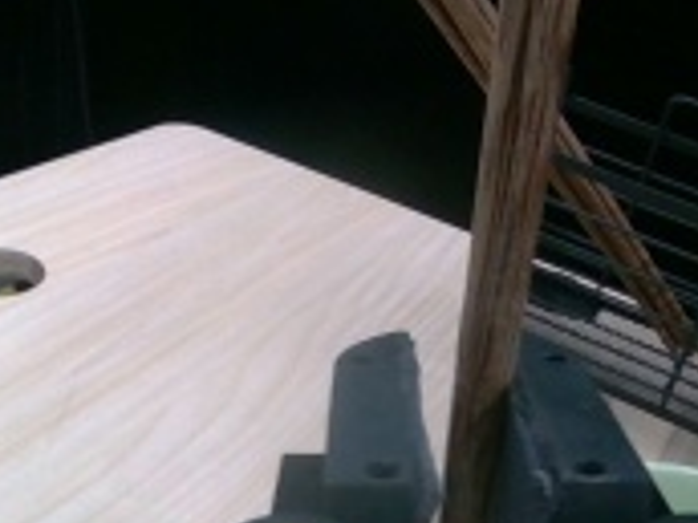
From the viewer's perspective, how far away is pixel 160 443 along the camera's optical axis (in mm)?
368

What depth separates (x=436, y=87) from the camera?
123.8 centimetres

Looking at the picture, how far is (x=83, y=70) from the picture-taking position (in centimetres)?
150.1

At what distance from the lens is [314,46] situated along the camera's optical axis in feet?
4.290

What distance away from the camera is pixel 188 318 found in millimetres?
456

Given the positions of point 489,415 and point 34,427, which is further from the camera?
point 34,427

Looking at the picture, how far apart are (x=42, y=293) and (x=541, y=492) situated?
417mm

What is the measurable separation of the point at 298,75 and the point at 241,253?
856mm

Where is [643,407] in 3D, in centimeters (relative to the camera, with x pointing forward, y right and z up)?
(44.0, 15.0, -7.5)

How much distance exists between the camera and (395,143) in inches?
51.01

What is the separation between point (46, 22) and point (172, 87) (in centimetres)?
22.1

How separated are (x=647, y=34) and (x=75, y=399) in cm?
92.2

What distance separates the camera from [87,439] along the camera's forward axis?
36.3 centimetres

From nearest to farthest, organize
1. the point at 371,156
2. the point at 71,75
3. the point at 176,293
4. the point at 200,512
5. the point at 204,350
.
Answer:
the point at 200,512
the point at 204,350
the point at 176,293
the point at 371,156
the point at 71,75

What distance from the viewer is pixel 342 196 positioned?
0.620 m

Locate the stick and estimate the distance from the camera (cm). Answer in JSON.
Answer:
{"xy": [509, 233], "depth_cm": 8.5}

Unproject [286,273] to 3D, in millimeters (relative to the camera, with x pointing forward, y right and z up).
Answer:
(512, -36, -8)

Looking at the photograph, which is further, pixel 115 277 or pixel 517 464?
pixel 115 277
